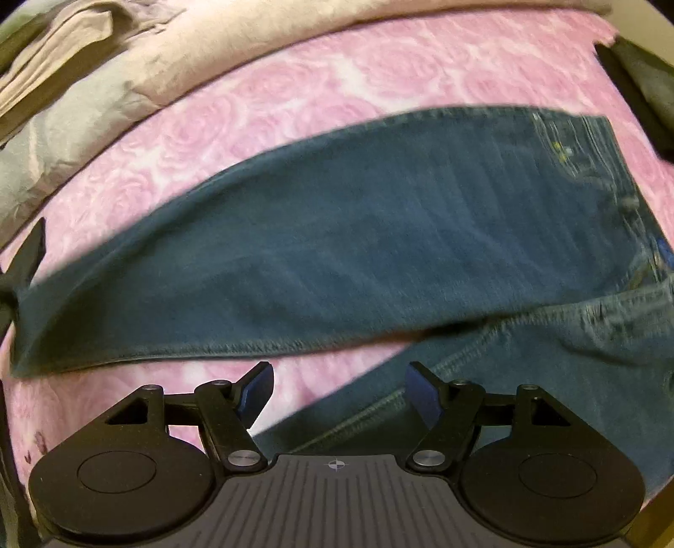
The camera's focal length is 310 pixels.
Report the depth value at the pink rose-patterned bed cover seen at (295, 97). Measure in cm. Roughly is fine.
36
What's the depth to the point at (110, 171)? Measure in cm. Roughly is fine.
38
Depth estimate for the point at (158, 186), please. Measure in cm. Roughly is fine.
35
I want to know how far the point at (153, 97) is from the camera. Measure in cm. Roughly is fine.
38
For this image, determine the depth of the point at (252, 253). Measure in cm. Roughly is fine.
27
